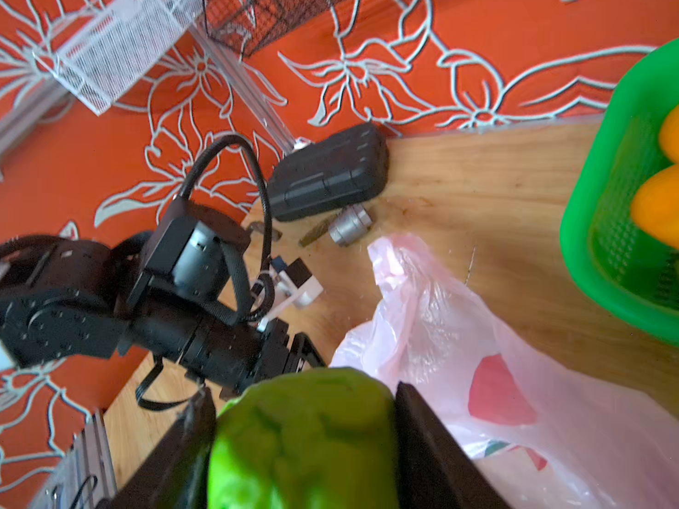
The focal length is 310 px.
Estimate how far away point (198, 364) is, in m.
0.265
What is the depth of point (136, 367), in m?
0.696
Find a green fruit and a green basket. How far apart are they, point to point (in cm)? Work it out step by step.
Green fruit: pixel (305, 437), depth ~ 7.1 cm
Green basket: pixel (618, 262), depth ~ 25.4 cm
Offset in the image plane ~ 25.7 cm
Depth offset = 25.4 - 7.1 = 18.3 cm
Straight-line distance = sqrt(offset in the image plane**2 + depth offset**2) = sqrt(25.7**2 + 18.3**2) = 31.5 cm
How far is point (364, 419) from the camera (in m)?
0.077
